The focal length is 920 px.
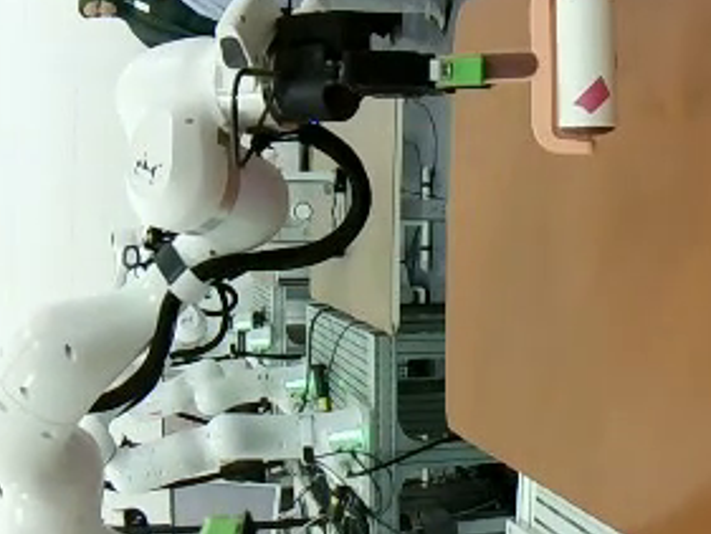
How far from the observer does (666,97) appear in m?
0.746

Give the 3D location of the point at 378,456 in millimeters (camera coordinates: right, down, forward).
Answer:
(50, 469, 2245)

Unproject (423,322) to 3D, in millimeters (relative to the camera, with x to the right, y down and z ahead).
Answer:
(164, 135, 2218)

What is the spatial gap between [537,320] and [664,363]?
0.281 m

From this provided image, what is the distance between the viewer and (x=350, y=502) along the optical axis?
2429 mm

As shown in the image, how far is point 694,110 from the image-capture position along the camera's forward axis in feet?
2.310

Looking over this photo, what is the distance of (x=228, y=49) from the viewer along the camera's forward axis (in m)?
0.737

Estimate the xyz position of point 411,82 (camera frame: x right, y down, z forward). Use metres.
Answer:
(0.041, -0.144, 0.707)

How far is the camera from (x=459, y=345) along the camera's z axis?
1.290 meters

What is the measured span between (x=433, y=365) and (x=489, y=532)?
1.729ft

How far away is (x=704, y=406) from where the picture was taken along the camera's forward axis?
2.221 feet

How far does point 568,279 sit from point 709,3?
348 mm

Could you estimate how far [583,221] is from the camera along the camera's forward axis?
90.4 cm

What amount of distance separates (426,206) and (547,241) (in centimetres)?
129.9

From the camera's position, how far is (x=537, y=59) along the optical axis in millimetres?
686

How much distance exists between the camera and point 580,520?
107.7 centimetres
